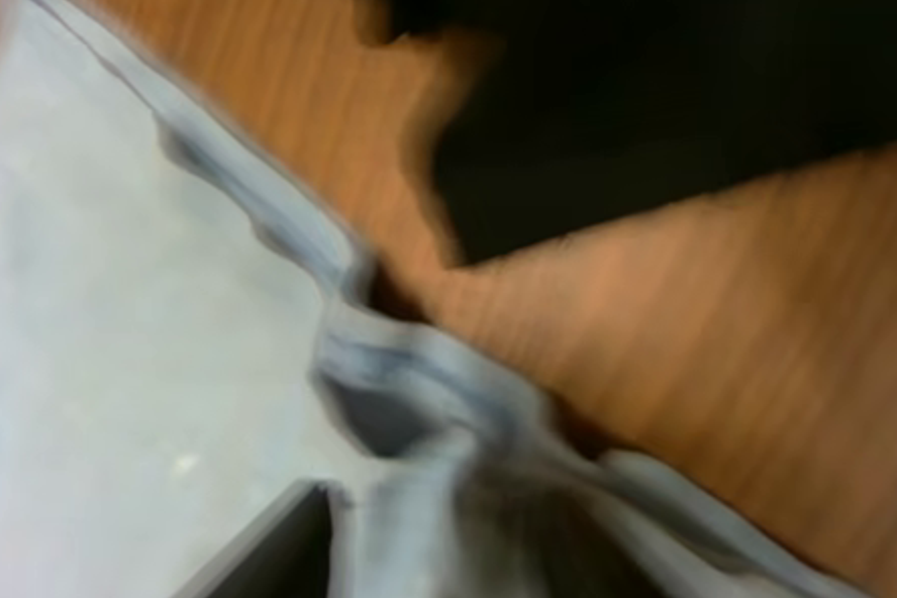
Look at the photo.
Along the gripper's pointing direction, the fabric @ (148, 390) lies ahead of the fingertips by 79mm.
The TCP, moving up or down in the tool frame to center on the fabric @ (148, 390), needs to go 33mm down.
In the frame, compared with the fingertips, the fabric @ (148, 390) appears higher.
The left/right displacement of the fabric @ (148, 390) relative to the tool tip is 80mm to the left.
